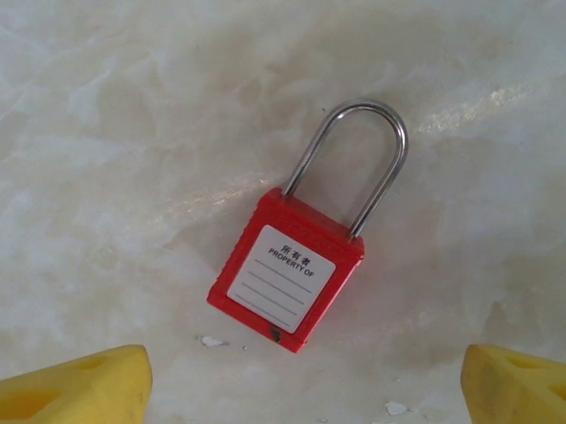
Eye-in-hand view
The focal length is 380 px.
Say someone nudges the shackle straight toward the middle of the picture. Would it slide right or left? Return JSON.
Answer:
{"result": "left"}
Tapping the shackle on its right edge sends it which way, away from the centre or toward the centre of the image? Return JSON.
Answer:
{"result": "toward the centre"}
